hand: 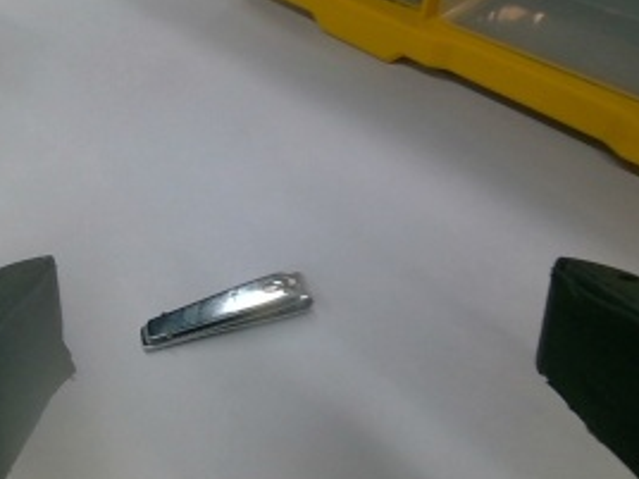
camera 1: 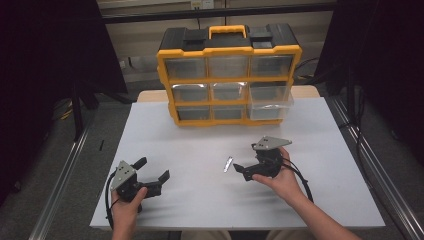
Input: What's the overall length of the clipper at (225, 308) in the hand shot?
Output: 57 mm
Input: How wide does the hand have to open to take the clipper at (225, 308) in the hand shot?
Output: 13 mm
